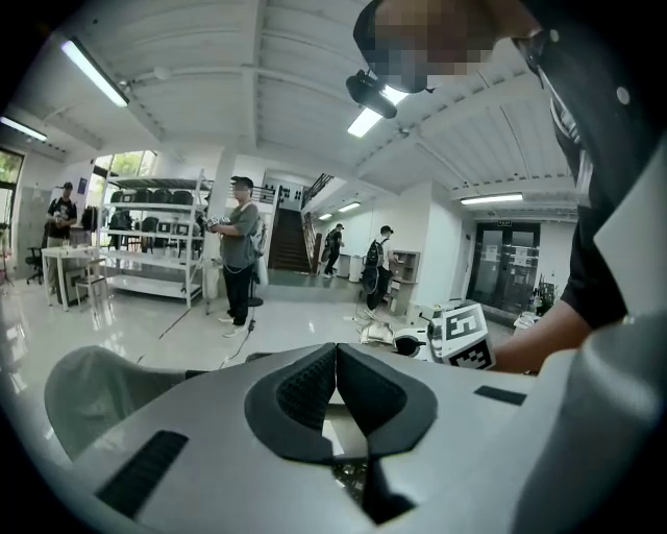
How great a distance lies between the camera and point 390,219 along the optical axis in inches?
146.45

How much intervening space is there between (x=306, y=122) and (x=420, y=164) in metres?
2.046

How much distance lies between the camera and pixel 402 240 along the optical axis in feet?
10.810

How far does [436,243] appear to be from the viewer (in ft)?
9.463

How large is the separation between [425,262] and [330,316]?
82.09 inches

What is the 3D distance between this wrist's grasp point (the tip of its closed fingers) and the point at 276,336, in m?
1.955

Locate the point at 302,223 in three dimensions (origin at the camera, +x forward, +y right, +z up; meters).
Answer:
(4.785, -0.941, 1.333)

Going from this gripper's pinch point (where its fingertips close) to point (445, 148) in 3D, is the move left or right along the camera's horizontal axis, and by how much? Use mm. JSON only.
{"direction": "right", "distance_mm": 1709}

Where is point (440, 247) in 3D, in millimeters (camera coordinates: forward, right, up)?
(2959, 2283, 394)

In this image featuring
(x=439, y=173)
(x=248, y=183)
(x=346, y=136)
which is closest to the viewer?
(x=248, y=183)

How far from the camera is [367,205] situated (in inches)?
182.53

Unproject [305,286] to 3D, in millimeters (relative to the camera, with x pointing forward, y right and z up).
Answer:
(3154, -548, -409)

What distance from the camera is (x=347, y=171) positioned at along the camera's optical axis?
9.525 feet

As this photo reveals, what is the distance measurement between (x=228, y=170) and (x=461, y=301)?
19.920 ft

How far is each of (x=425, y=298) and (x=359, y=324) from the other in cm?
166.8

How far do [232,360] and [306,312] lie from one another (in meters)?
1.465

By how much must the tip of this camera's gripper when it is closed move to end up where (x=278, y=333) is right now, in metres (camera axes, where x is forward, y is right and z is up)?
(1.712, -0.682, -0.784)

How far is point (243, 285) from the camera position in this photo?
5.540 feet

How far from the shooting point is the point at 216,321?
171.2cm

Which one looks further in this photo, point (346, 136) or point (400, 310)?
point (400, 310)

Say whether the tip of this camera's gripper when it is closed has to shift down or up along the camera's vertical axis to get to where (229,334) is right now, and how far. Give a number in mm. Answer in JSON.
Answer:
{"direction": "down", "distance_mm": 737}

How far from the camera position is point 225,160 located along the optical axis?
2.051 m

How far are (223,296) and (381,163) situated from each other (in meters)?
3.629

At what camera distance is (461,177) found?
7.568ft

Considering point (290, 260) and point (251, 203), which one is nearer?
point (251, 203)

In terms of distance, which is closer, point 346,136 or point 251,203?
point 251,203

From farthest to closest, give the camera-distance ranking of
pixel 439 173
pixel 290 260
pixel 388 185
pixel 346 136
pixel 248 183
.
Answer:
pixel 290 260
pixel 388 185
pixel 439 173
pixel 346 136
pixel 248 183
